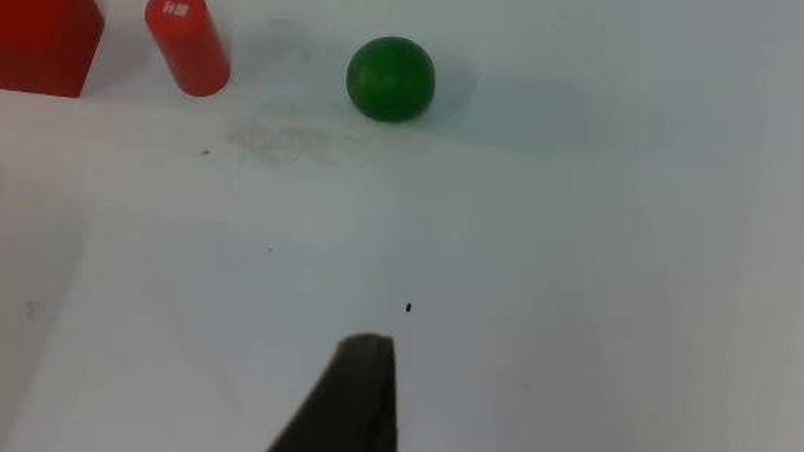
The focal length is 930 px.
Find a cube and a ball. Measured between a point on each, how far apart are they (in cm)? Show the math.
Cube: at (25, 26), depth ≈ 45.1 cm
Ball: at (392, 80), depth ≈ 45.5 cm
Gap across the image ≈ 17.7 cm
Depth gap = 45.5 − 45.1 = 0.4 cm
Total distance = √(gap across the image² + depth gap²) = √(17.7² + 0.4²) = 17.7 cm
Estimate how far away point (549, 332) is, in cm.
43.4
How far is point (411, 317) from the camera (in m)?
0.437
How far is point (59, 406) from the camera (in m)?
0.418
